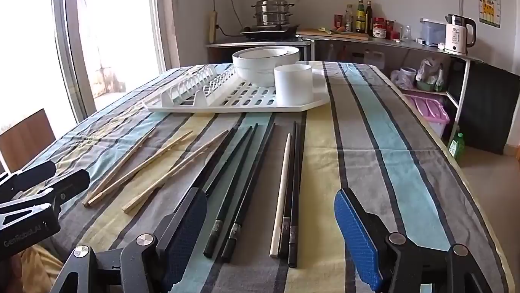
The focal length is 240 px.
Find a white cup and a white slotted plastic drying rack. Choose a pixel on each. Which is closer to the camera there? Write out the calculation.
White cup: at (292, 78), depth ≈ 38.1 cm
White slotted plastic drying rack: at (227, 92), depth ≈ 50.2 cm
Depths: 38.1 < 50.2
Answer: white cup
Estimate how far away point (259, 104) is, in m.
0.41
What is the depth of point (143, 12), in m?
1.22
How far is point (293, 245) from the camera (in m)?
0.17
